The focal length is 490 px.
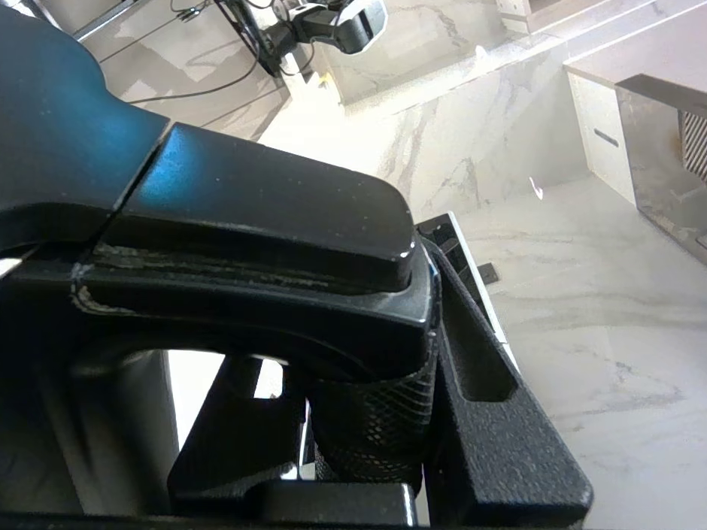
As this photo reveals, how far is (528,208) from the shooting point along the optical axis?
1.499 m

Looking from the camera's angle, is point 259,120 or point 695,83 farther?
point 259,120

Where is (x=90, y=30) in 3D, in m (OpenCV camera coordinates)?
(-0.617, -0.552, 1.098)

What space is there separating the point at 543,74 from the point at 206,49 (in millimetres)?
947

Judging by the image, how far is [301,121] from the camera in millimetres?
1337

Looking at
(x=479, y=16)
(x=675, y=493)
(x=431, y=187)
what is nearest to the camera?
(x=675, y=493)

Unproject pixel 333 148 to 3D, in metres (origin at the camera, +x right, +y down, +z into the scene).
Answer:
(-0.064, -0.372, 1.564)

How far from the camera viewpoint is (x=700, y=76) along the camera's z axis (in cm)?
115.1

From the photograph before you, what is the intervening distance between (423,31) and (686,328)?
138.2 centimetres

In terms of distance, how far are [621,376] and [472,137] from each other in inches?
33.88

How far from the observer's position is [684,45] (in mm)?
1228

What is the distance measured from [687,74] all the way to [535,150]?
0.417 meters

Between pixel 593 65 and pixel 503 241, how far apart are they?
0.516 m

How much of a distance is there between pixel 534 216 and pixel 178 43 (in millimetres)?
1114

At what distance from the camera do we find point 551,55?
139.2 centimetres

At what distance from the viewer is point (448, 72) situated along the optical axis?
169.3 cm

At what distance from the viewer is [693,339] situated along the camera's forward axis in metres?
0.911

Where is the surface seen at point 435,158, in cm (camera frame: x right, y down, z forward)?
(25.9, -33.6, 156.0)

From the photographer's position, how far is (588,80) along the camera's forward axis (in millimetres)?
1308

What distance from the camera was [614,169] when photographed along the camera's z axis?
1334 mm

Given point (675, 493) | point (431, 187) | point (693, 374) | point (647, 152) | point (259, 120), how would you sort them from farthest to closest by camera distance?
point (431, 187) > point (259, 120) > point (647, 152) > point (693, 374) > point (675, 493)

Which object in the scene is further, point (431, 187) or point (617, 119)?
point (431, 187)

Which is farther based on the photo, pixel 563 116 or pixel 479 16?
pixel 479 16
